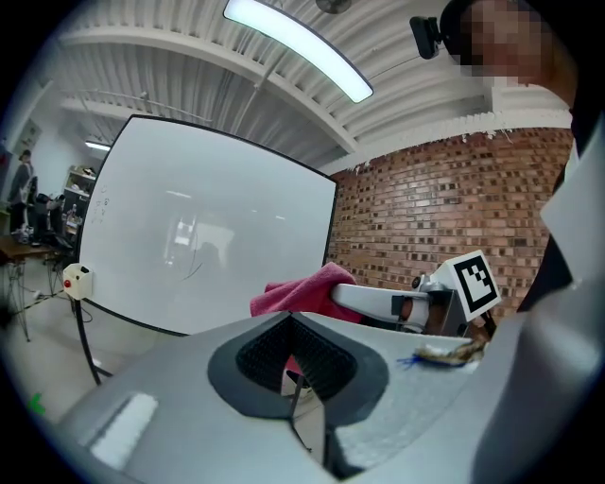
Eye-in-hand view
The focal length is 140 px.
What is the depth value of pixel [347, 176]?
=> About 159.8 centimeters
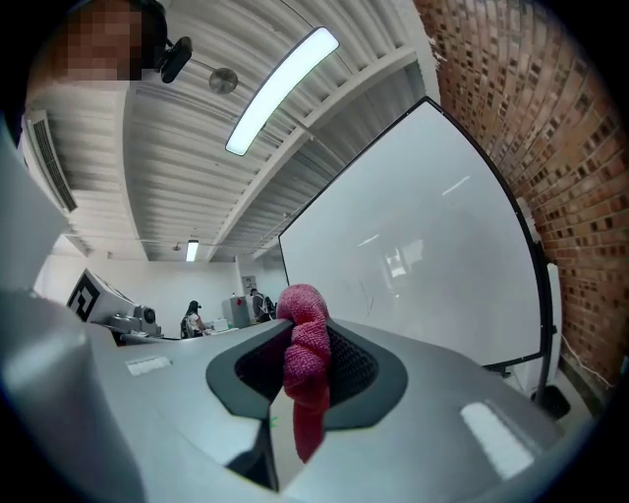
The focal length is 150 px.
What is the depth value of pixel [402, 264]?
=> About 44.4 centimeters
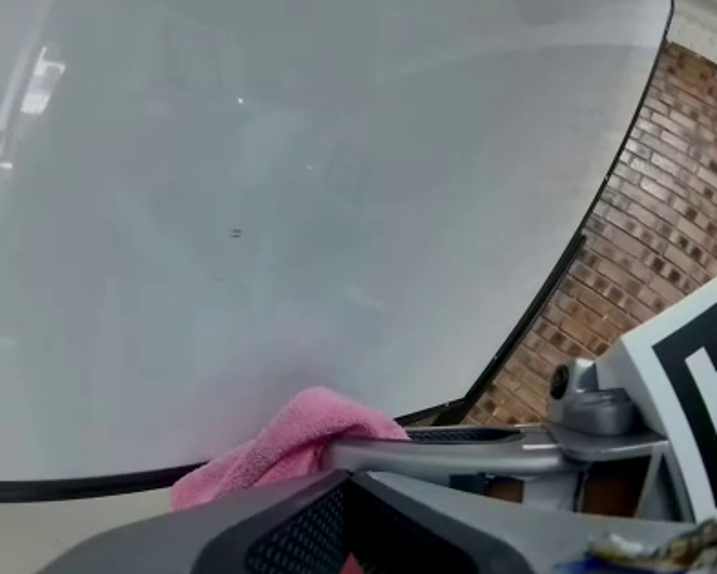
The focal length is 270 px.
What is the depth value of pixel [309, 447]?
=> About 11.7 centimeters
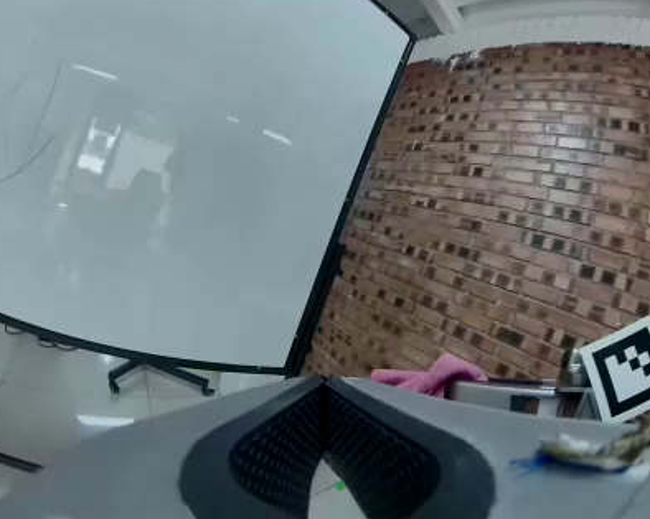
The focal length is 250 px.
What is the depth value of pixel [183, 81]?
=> About 34.6 centimeters
